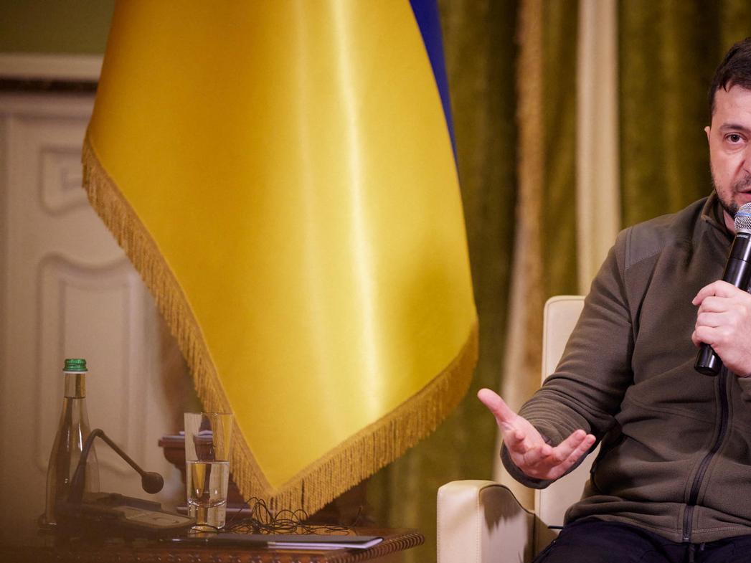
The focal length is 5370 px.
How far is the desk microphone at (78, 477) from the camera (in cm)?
657.7
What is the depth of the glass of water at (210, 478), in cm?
663.8
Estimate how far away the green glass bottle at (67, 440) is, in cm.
659.3
